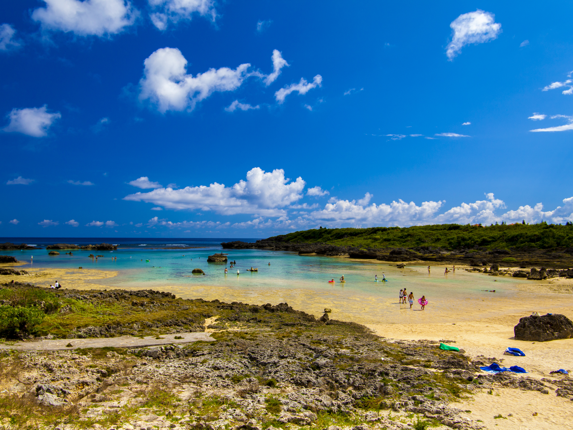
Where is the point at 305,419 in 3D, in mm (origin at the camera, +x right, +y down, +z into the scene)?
(425, 4667, 6774)

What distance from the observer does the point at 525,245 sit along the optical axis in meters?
74.7

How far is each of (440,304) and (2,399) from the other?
25591 millimetres

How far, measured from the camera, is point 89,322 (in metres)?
13.3

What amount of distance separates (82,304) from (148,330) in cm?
581

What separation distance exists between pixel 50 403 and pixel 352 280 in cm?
3400

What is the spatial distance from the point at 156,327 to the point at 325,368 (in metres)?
8.64

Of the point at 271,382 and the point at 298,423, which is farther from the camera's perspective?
the point at 271,382

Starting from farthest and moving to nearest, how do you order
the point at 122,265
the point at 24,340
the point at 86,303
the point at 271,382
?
the point at 122,265 → the point at 86,303 → the point at 24,340 → the point at 271,382

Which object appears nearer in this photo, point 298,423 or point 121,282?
point 298,423

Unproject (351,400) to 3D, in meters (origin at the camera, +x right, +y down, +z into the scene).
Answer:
(1.68, 4.82, 7.74)

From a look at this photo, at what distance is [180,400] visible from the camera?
727cm

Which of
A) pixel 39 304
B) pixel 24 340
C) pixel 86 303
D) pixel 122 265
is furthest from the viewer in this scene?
pixel 122 265

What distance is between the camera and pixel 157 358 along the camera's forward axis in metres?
10.1

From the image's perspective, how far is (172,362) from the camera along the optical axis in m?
9.70

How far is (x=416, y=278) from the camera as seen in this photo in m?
40.6

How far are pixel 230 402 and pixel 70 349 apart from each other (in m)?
6.55

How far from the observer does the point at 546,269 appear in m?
44.7

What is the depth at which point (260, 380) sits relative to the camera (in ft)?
28.6

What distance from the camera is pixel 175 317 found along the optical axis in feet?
52.0

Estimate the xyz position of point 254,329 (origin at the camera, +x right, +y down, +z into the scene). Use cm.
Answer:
(-165, 590, 1516)

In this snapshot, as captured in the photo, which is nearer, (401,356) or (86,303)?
(401,356)

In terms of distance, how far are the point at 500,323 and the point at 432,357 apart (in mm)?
10143
